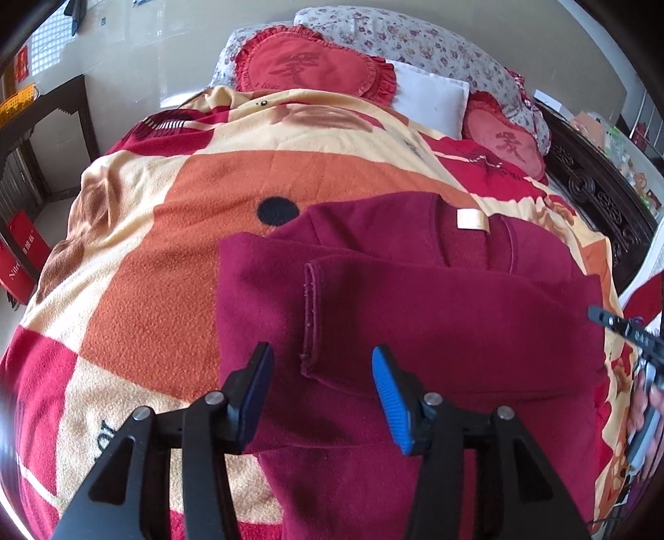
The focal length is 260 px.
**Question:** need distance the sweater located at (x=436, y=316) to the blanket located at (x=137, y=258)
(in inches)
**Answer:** 9.0 in

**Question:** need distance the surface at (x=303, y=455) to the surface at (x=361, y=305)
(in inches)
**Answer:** 3.8 in

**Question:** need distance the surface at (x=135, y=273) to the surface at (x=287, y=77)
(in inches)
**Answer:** 23.2 in

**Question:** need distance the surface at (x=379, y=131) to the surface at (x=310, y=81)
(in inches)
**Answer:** 14.2 in

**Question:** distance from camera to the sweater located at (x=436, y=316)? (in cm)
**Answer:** 15.3 cm

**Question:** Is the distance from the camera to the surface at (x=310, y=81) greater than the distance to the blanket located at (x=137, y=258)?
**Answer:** yes

